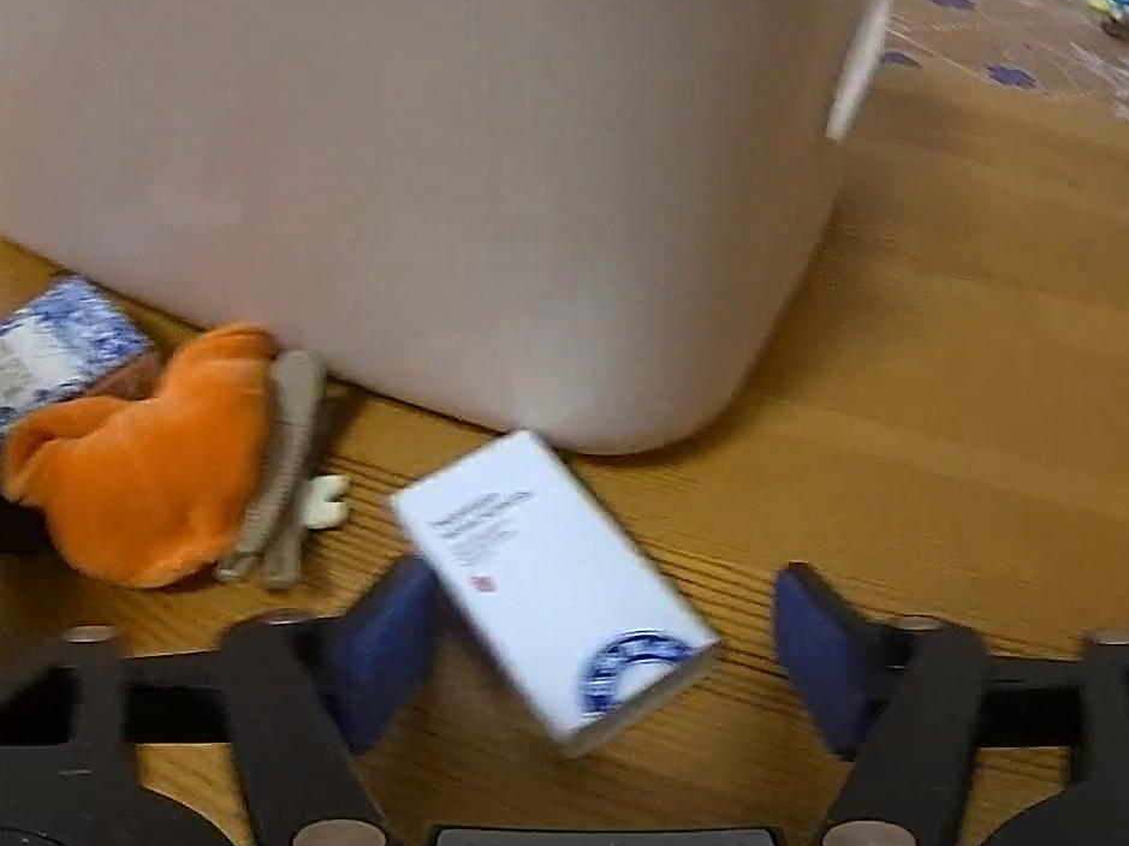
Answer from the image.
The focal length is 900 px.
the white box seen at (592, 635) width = 3.2 centimetres.
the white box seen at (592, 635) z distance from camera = 14.9 centimetres.
